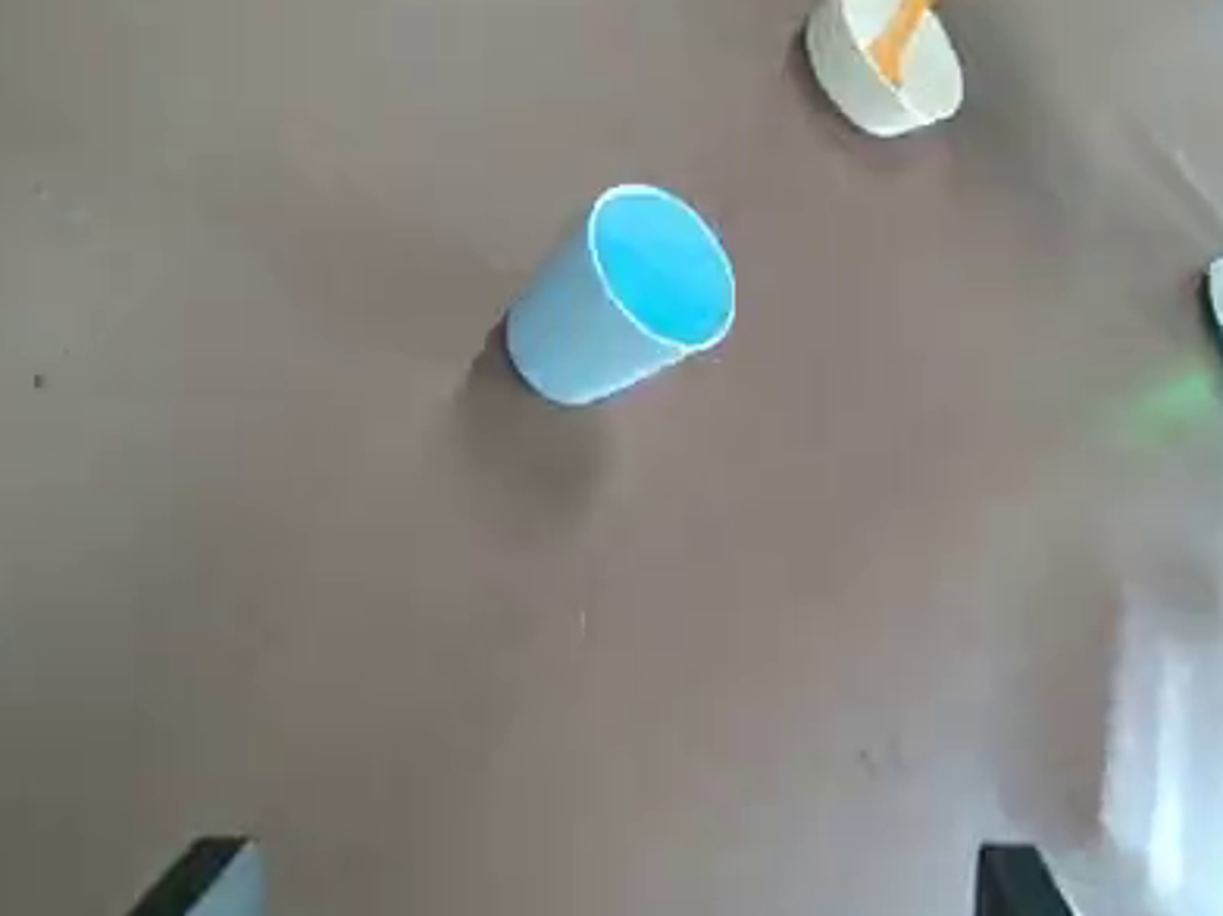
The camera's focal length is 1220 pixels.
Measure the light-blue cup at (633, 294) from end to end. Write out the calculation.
Physical size ≈ 10.4 cm
Edge pixels: (537, 390), (706, 222)
Size in the image = √((706 - 537)² + (390 - 222)²) = 238 px
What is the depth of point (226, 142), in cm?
48.7
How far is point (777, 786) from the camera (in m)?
0.549
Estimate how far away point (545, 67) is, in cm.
63.0
